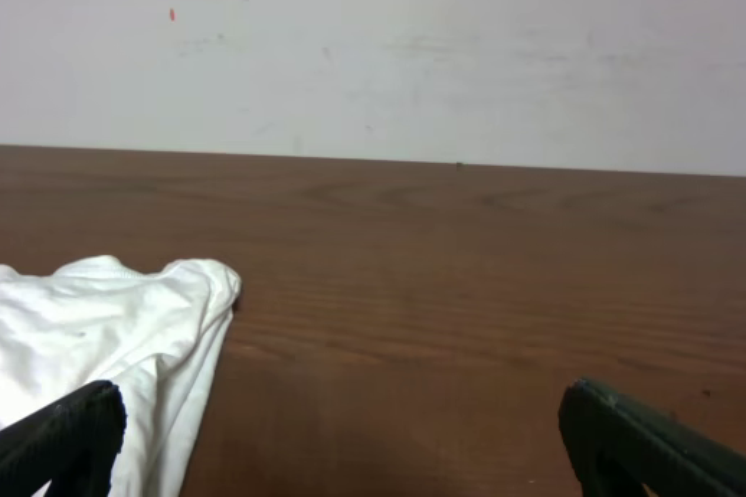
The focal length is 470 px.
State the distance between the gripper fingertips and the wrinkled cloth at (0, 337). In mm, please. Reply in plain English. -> About 257 mm from the wrinkled cloth at (0, 337).
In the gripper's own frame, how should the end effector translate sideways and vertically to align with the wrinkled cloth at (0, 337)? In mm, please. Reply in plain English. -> Move 195 mm left and 94 mm down.
